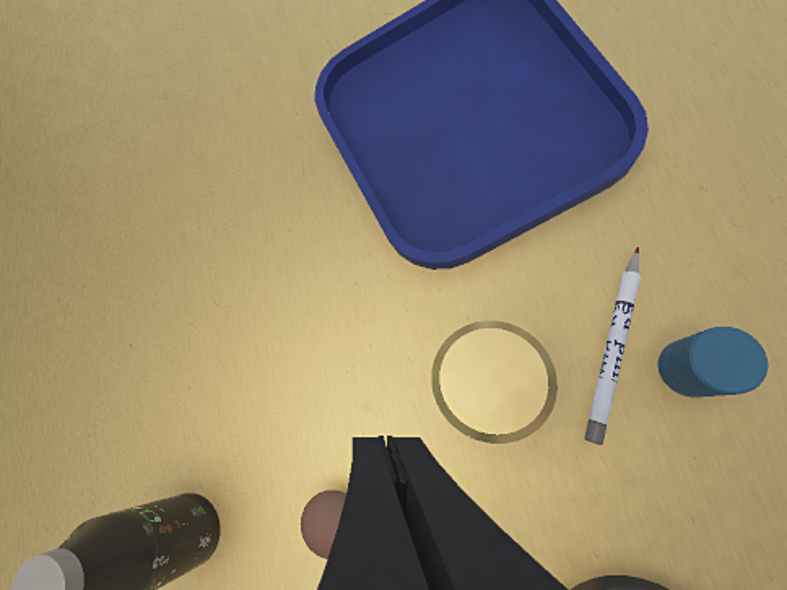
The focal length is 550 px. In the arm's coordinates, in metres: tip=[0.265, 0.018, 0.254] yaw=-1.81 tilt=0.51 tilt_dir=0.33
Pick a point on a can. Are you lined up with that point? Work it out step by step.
Can: pixel (495, 382)
Going straight down, the gripper lands at: (443, 431)
Error right in the picture ≈ 0.031 m
Error up in the picture ≈ 0.024 m
Picture right, in the arm's axes = (cos(yaw), sin(yaw)) = (cos(-1.81), sin(-1.81)) = (-0.237, -0.972)
Picture up, in the arm's axes = (-sin(yaw), cos(yaw)) = (0.972, -0.237)
Move = error right * picture right + error up * picture up = 0.031 * (-0.237, -0.972) + 0.024 * (0.972, -0.237) = (0.016, -0.036) m
New position = tip + move = (0.265, 0.018) + (0.016, -0.036) = (0.281, -0.018) m
Length of the move = sqrt(0.016^2 + (-0.036)^2) = 0.039 m
Lined up (within 0.02 m)? 0.039 >= 0.02, so no
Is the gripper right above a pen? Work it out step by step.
Pen: pixel (613, 351)
Going straight down, the gripper lands at: (443, 431)
Error right in the picture ≈ 0.107 m
Error up in the picture ≈ 0.048 m
Picture right, in the arm's axes = (cos(yaw), sin(yaw)) = (cos(-1.81), sin(-1.81)) = (-0.237, -0.972)
Picture up, in the arm's axes = (-sin(yaw), cos(yaw)) = (0.972, -0.237)
Move = error right * picture right + error up * picture up = 0.107 * (-0.237, -0.972) + 0.048 * (0.972, -0.237) = (0.021, -0.115) m
New position = tip + move = (0.265, 0.018) + (0.021, -0.115) = (0.286, -0.097) m
Length of the move = sqrt(0.021^2 + (-0.115)^2) = 0.117 m
Lined up (within 0.02 m)? 0.117 >= 0.02, so no
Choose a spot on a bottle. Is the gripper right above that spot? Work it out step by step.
Bottle: pixel (116, 559)
Going straight down, the gripper lands at: (443, 431)
Error right in the picture ≈ -0.163 m
Error up in the picture ≈ -0.060 m
Picture right, in the arm's axes = (cos(yaw), sin(yaw)) = (cos(-1.81), sin(-1.81)) = (-0.237, -0.972)
Picture up, in the arm's axes = (-sin(yaw), cos(yaw)) = (0.972, -0.237)
Move = error right * picture right + error up * picture up = -0.163 * (-0.237, -0.972) + (-0.060) * (0.972, -0.237) = (-0.020, 0.173) m
New position = tip + move = (0.265, 0.018) + (-0.020, 0.173) = (0.245, 0.191) m
Length of the move = sqrt((-0.020)^2 + 0.173^2) = 0.174 m
Lined up (within 0.02 m)? 0.174 >= 0.02, so no
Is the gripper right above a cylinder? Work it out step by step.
Cylinder: pixel (714, 363)
Going straight down, the gripper lands at: (443, 431)
Error right in the picture ≈ 0.143 m
Error up in the picture ≈ 0.036 m
Picture right, in the arm's axes = (cos(yaw), sin(yaw)) = (cos(-1.81), sin(-1.81)) = (-0.237, -0.972)
Picture up, in the arm's axes = (-sin(yaw), cos(yaw)) = (0.972, -0.237)
Move = error right * picture right + error up * picture up = 0.143 * (-0.237, -0.972) + 0.036 * (0.972, -0.237) = (0.001, -0.148) m
New position = tip + move = (0.265, 0.018) + (0.001, -0.148) = (0.266, -0.130) m
Length of the move = sqrt(0.001^2 + (-0.148)^2) = 0.148 m
Lined up (within 0.02 m)? 0.148 >= 0.02, so no
